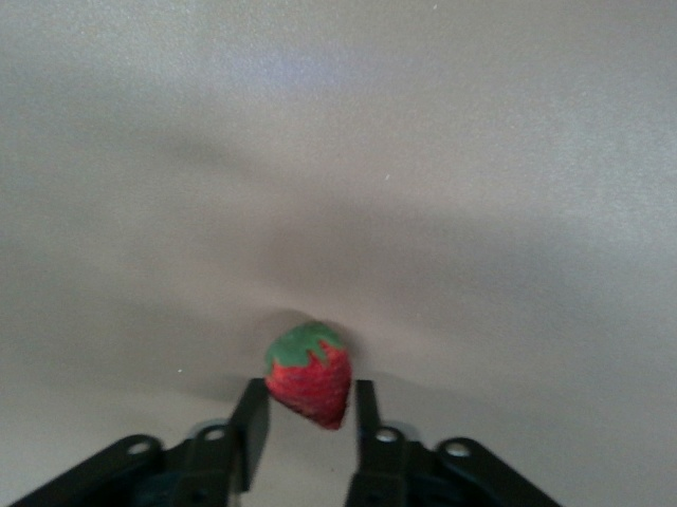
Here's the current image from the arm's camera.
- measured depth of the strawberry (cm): 14.0
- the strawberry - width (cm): 3.3
